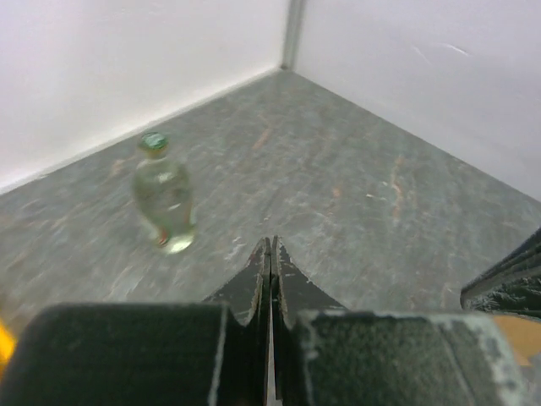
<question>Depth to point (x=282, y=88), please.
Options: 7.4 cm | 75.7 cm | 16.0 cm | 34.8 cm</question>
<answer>75.7 cm</answer>
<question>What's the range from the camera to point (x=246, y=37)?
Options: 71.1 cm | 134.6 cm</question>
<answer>71.1 cm</answer>
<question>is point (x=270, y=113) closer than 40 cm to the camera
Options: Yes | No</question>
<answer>No</answer>
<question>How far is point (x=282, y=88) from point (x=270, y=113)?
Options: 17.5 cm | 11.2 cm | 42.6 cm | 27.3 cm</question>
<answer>11.2 cm</answer>
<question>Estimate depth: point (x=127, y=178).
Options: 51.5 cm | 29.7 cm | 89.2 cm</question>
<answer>51.5 cm</answer>
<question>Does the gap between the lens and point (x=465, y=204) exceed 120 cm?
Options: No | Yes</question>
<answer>No</answer>
